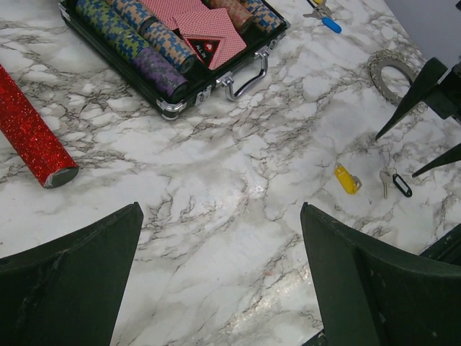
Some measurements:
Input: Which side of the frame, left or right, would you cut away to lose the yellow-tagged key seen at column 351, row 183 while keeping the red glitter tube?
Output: right
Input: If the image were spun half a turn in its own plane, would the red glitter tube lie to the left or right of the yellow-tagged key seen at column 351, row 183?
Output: right
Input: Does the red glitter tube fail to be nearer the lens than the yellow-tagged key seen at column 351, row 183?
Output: no
